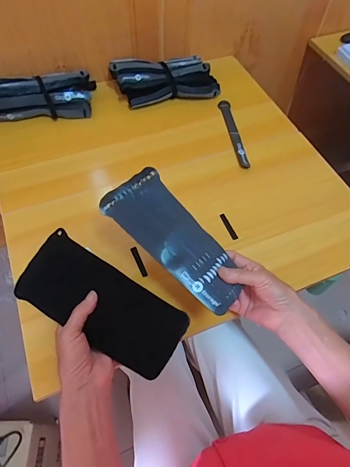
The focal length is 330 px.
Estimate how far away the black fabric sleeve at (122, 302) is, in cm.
38.4
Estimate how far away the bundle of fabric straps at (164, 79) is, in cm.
71.1
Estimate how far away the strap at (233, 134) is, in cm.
67.4
